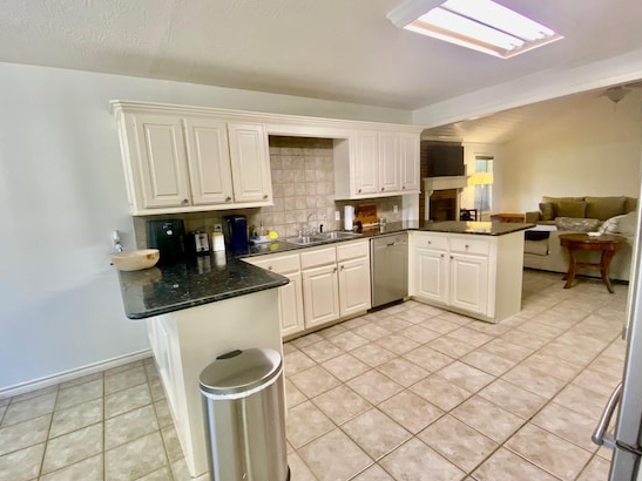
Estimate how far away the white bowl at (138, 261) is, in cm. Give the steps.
Edges: (111, 263), (159, 257)
Real size ≈ 33.7 cm
Size in the image = √((159 - 111)² + (263 - 257)²) = 48 px
Focal length ≈ 310 px
Distance from the camera = focal length × real size / size in the image = 310 × 33.7 / 48 = 217.6 cm
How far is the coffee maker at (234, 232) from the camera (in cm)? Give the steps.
Edges: (235, 214), (238, 255)
Real size ≈ 39.0 cm
Size in the image = √((238 - 235)² + (255 - 214)²) = 41 px
Distance from the camera = focal length × real size / size in the image = 310 × 39.0 / 41 = 294.9 cm
